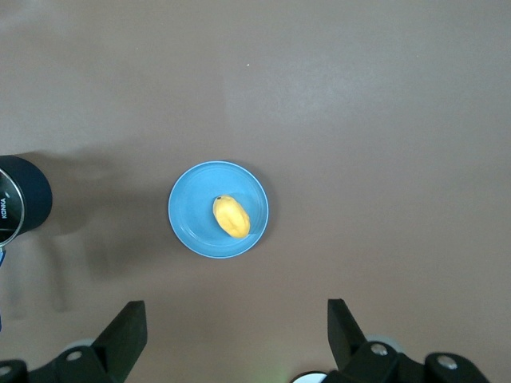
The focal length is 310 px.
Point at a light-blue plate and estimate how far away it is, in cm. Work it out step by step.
Position in the image: (210, 179)
Endpoints: (168, 209), (268, 209)
Size in the image = 268 - 168 = 100 px
Actual size: about 19.8 cm
Depth = focal length * actual size / size in the image = 310 * 19.8 / 100 = 61.4 cm
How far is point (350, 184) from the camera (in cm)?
61.7
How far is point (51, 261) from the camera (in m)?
0.66
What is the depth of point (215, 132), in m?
0.60
